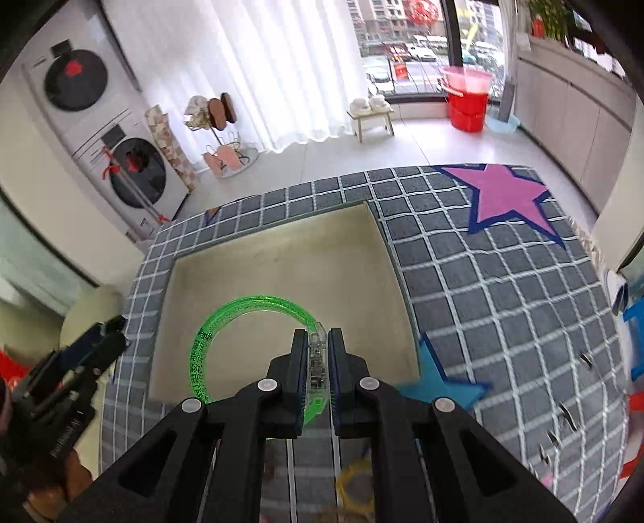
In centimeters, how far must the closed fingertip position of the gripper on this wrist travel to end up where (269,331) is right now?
13.9

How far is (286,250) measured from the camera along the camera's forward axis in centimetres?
31.4

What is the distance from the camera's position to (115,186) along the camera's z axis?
1.014 m

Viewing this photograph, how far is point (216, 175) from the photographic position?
1669mm

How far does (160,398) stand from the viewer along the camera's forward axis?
0.210 meters

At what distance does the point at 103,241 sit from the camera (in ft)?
2.465

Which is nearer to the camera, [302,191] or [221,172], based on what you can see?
[302,191]

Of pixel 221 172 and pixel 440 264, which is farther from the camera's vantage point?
pixel 221 172

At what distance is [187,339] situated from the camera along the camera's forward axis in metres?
0.278

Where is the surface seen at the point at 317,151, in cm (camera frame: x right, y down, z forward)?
(1.4, -84.3, 154.3)

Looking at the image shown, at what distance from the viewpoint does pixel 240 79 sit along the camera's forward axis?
1.222 meters

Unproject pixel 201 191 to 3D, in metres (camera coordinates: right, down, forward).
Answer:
(-0.876, -0.635, 1.680)

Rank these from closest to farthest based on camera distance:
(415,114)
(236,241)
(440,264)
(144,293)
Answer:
(440,264) < (236,241) < (144,293) < (415,114)

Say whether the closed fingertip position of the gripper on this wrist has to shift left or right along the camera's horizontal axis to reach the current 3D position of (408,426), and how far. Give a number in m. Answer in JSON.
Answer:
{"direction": "right", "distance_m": 0.023}

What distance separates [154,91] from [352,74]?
4.898 feet

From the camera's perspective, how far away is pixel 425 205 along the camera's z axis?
29.8cm

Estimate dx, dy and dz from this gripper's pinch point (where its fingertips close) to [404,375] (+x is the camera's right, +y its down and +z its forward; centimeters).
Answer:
(7.6, 5.1, 6.3)

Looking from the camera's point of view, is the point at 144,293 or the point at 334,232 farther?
the point at 144,293

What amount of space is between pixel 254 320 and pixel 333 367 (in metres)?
0.198

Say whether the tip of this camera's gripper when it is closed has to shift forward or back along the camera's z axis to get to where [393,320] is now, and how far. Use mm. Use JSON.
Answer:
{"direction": "forward", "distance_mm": 99}

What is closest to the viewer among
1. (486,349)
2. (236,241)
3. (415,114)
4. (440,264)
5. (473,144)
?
(486,349)

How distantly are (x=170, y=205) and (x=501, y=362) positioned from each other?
1.866 meters

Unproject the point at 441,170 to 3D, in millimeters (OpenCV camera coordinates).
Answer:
(198, -163, 326)

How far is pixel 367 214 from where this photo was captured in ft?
0.951

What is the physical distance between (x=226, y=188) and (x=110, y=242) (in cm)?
94.8

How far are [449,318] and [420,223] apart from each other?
0.417 feet

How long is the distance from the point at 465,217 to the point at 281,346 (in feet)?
0.894
